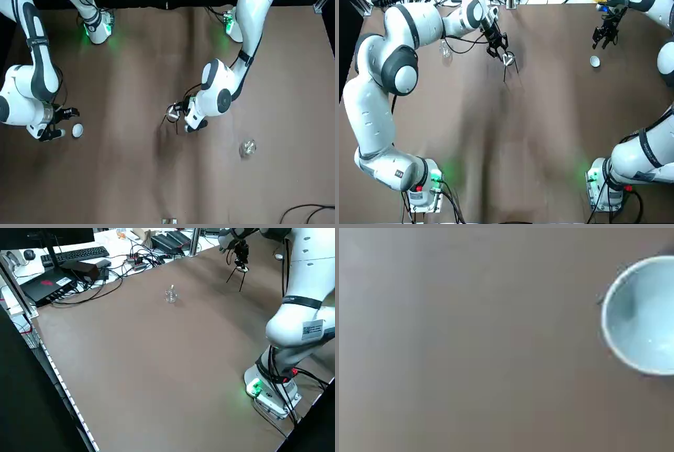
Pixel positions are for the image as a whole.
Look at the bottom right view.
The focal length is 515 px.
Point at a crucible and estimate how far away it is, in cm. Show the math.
Pixel: (669, 317)
Opposite edges: (668, 256), (668, 375)
Size in pixels = 375 − 256 = 119 px
Actual size ≈ 6.5 cm
Depth = focal length × actual size ÷ size in pixels = 515 × 6.5 ÷ 119 = 28.1 cm
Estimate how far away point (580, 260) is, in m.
0.288
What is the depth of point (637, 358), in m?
0.284
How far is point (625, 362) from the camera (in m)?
0.306
